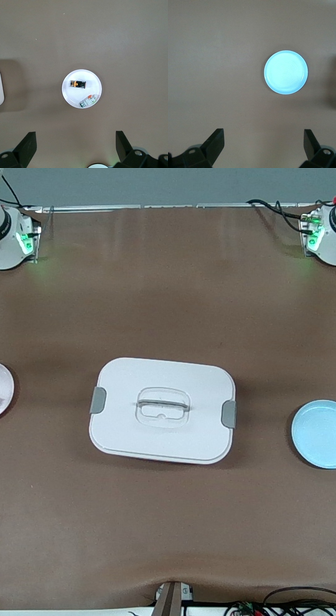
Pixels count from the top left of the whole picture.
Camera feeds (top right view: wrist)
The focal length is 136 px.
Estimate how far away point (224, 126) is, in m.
0.62
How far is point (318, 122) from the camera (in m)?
0.63
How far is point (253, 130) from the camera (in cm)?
62.4
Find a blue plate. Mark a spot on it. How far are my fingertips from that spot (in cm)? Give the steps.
Where the fingertips would meet: at (263, 136), depth ≈ 16.4 cm
Blue plate: at (285, 77), depth ≈ 59.3 cm
Ahead = object depth − fingertip depth = 59.3 − 16.4 = 42.9 cm
Right of the fingertips ≈ 6.9 cm
Down from the fingertips ≈ -9.7 cm
Distance = √(ahead² + right² + down²) = √(42.9² + 6.9² + (-9.7)²) = 44.5 cm
